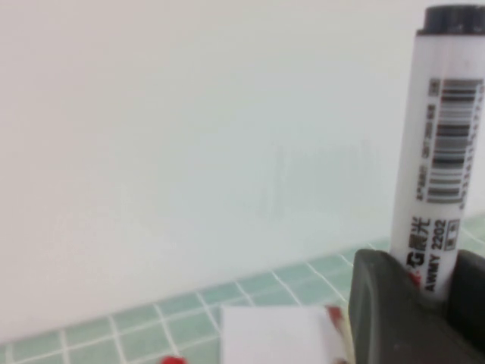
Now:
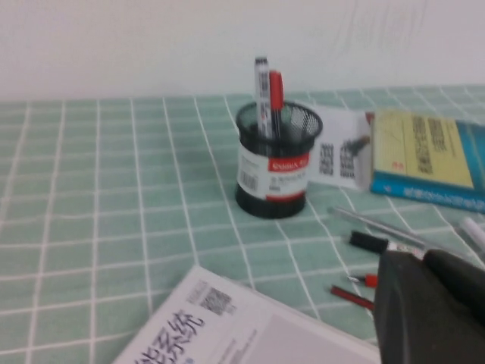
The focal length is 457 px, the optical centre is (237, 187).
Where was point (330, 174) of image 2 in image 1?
out of view
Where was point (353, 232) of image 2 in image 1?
out of view
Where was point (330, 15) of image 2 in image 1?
[247, 179]
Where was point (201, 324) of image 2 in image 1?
out of view
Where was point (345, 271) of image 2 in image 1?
out of view
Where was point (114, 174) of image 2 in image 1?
out of view
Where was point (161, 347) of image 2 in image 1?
out of view
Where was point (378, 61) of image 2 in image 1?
[322, 222]
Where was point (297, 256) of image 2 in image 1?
out of view
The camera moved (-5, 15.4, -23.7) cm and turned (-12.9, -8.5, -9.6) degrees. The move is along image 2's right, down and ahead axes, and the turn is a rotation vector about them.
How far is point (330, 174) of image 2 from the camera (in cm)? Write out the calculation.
Match in image 1: out of view, so can't triangulate
Estimated depth ≈ 59.3 cm
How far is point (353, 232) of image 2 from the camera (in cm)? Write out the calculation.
Match in image 1: out of view, so can't triangulate
Estimated depth ≈ 49.6 cm
